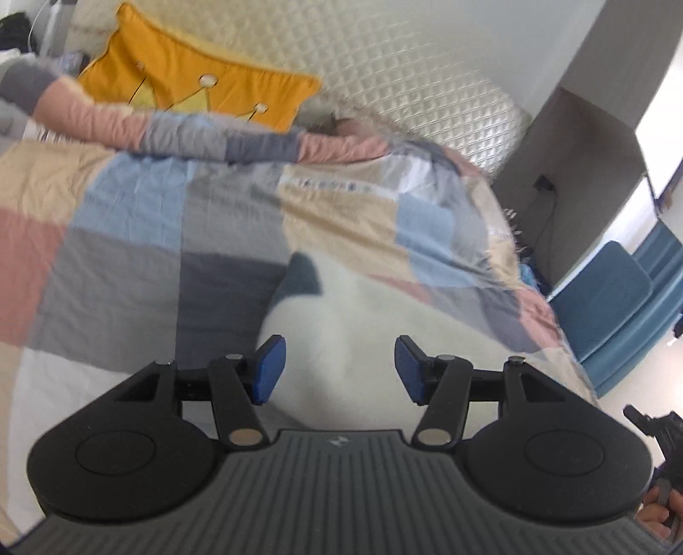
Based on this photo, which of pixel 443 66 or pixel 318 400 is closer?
pixel 318 400

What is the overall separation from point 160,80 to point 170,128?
24.6 centimetres

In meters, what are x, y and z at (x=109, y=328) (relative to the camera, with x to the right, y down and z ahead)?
(-0.237, 0.063, 0.262)

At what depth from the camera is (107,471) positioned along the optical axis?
0.040 m

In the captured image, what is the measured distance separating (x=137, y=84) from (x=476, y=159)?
1.297 metres

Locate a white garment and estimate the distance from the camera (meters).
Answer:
[363,308], 0.370 meters

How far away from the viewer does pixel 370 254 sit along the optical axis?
0.589 m

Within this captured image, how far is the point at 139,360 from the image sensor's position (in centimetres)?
25.8

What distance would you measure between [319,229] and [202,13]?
30.89 inches

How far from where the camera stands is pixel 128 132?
445mm

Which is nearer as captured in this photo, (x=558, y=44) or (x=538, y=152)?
(x=558, y=44)

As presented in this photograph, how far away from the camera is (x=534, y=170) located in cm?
146.3

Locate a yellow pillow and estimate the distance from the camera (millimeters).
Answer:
(184, 81), 639 millimeters

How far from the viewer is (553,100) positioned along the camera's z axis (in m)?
1.173

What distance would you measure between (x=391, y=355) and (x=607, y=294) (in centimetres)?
149.0

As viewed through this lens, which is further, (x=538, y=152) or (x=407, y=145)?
(x=538, y=152)

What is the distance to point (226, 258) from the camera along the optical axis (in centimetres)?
41.7

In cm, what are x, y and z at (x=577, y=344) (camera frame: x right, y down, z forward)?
(114.5, 37.5, 122.0)

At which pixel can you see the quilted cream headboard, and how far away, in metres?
(406,56), 0.910 metres

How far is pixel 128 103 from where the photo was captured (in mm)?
557

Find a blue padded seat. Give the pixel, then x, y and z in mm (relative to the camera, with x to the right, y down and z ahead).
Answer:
(611,299), at (1295, 156, 1137)
